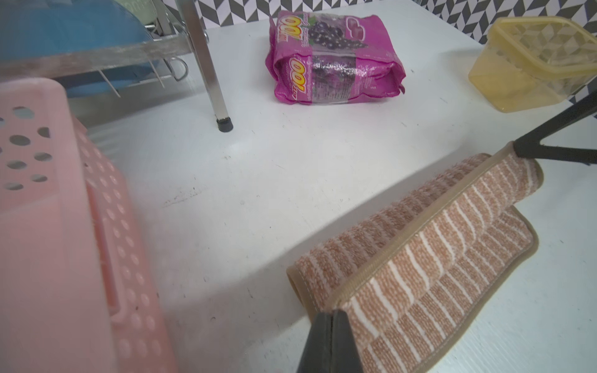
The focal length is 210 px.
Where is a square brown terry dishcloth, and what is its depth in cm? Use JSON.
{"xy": [413, 269], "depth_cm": 13.8}
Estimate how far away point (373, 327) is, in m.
0.12
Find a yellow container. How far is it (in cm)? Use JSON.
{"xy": [535, 64], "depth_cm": 27.4}
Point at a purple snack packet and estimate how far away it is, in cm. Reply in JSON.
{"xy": [332, 61], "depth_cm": 24.6}
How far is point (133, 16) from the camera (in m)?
0.19
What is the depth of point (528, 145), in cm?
19.4
